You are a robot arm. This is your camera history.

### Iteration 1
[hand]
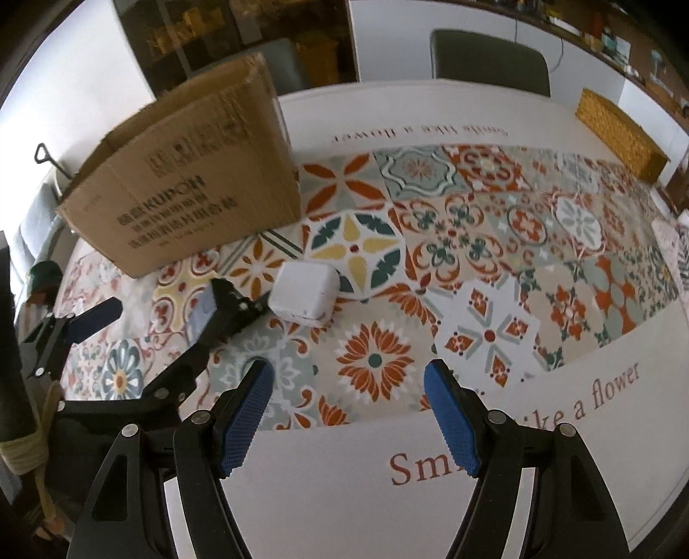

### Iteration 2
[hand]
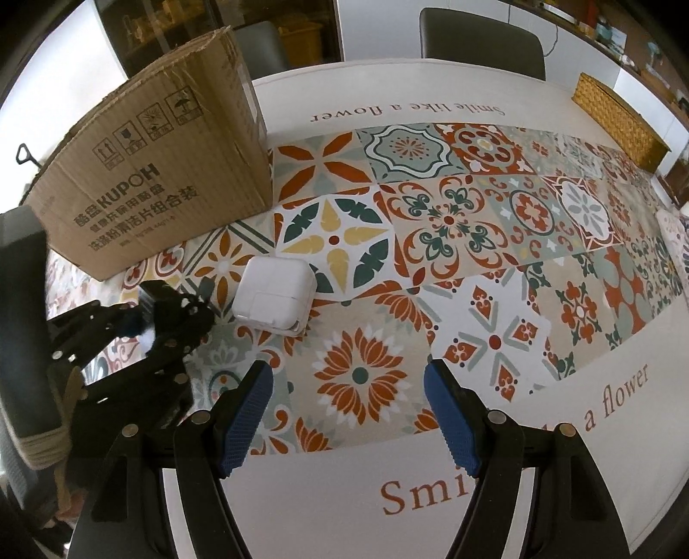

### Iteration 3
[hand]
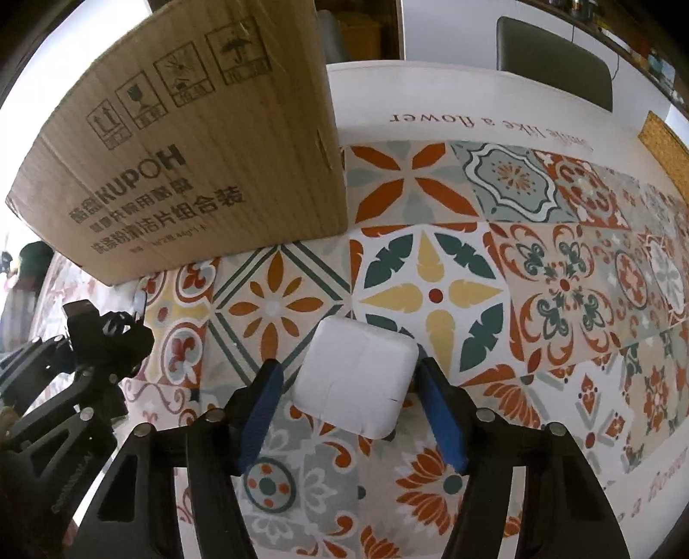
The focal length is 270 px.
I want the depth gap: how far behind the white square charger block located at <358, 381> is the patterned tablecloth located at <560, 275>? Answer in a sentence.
The camera's distance to the patterned tablecloth located at <560, 275> is greater than its distance to the white square charger block located at <358, 381> by 34 millimeters.
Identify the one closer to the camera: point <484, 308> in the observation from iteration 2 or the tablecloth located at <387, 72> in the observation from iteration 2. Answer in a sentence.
Comparing how far point <484, 308> in the observation from iteration 2 and the tablecloth located at <387, 72> in the observation from iteration 2 are from the camera, the nearer is point <484, 308> in the observation from iteration 2.
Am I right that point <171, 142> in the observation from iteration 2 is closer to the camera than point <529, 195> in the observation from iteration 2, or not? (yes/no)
yes
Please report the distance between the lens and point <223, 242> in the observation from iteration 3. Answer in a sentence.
Point <223, 242> in the observation from iteration 3 sits 150 millimeters from the camera.
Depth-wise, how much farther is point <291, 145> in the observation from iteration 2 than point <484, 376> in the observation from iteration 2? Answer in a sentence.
The distance from the camera to point <291, 145> in the observation from iteration 2 exceeds that to point <484, 376> in the observation from iteration 2 by 104 millimeters.
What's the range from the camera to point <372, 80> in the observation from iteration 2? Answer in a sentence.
From the lens, point <372, 80> in the observation from iteration 2 is about 314 millimeters away.
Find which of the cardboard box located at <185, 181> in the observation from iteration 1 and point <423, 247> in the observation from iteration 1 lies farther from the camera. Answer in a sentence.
Between the cardboard box located at <185, 181> in the observation from iteration 1 and point <423, 247> in the observation from iteration 1, the object deeper in the scene is point <423, 247> in the observation from iteration 1.
